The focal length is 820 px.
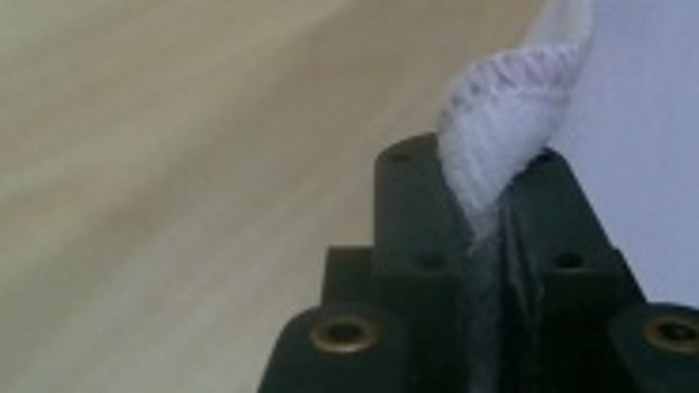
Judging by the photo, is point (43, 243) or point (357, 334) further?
point (43, 243)

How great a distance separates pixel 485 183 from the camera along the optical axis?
0.100 m

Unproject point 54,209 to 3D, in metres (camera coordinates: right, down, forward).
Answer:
(-0.063, 0.003, 0.179)

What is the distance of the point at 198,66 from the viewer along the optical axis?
0.213 metres

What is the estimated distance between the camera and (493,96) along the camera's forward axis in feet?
0.355

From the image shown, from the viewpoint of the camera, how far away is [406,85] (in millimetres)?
230

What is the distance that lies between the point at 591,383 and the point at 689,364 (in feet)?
0.045

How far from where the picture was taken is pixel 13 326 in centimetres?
16.3

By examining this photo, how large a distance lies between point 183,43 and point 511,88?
128 mm

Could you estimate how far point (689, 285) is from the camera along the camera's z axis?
20.4cm

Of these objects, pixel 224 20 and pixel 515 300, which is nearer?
pixel 515 300

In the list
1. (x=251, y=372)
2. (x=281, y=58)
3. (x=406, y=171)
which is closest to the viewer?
(x=406, y=171)

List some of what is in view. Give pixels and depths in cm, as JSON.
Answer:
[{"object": "bunched hem", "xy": [500, 96], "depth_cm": 10.8}]

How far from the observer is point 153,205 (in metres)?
0.186

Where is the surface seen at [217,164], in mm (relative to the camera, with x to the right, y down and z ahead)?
(-31, -8, 197)

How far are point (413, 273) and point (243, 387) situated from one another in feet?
0.324

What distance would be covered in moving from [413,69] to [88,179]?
96 mm

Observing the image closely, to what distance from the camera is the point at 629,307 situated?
7.5cm
